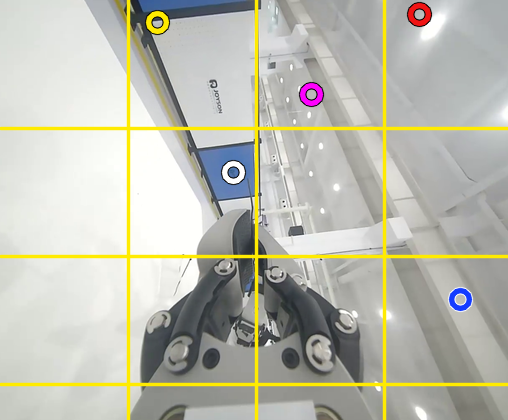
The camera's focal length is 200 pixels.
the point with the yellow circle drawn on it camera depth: 169 cm
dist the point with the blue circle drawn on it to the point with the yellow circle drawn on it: 601 cm
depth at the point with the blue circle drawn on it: 336 cm
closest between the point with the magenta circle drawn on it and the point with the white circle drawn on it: the point with the white circle drawn on it
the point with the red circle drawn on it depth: 417 cm
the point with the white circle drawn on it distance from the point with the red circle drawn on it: 538 cm
